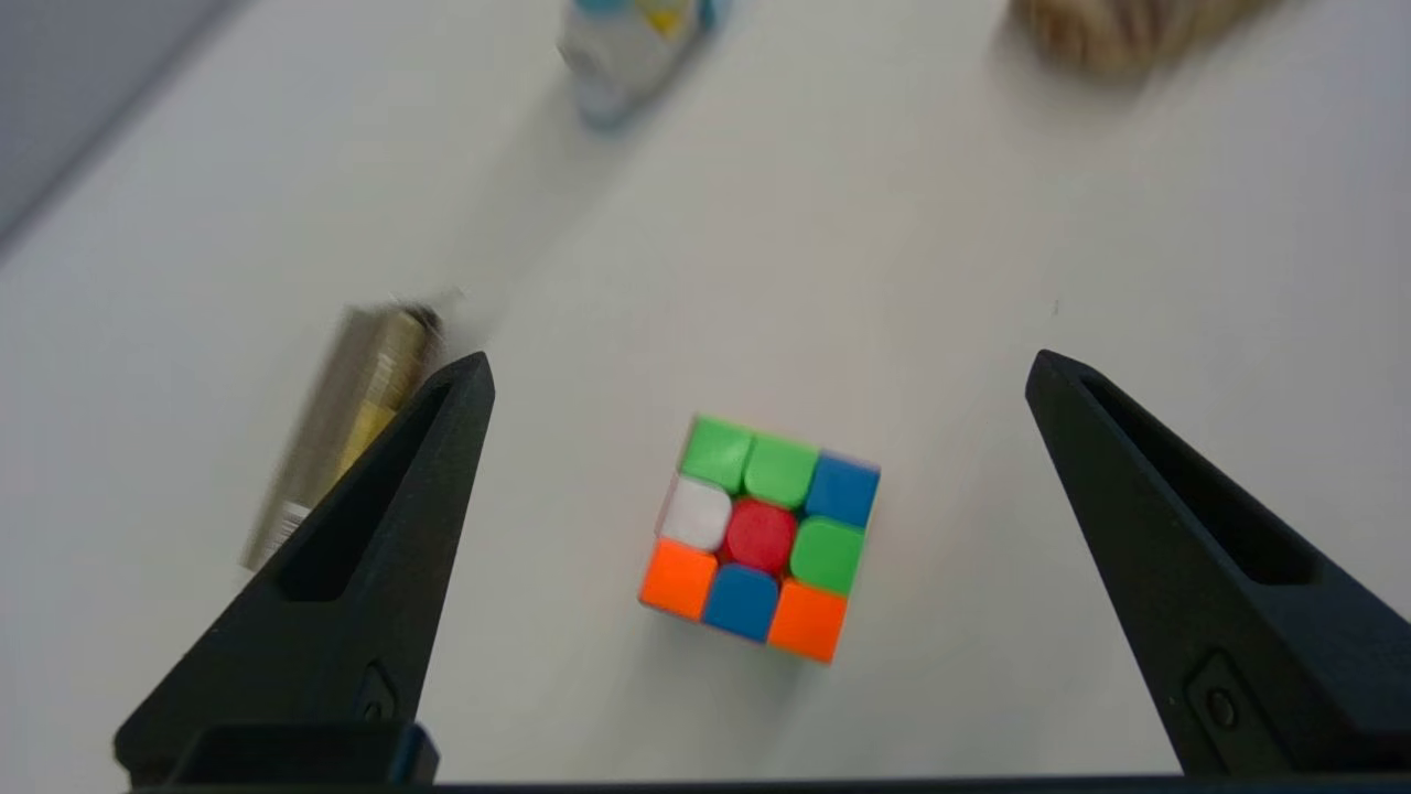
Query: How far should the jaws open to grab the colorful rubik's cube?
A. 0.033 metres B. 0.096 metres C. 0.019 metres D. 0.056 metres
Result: D.
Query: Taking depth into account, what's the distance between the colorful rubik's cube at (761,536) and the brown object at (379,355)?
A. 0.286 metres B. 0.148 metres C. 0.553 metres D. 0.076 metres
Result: B.
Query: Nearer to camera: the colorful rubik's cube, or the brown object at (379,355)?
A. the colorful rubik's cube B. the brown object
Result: A.
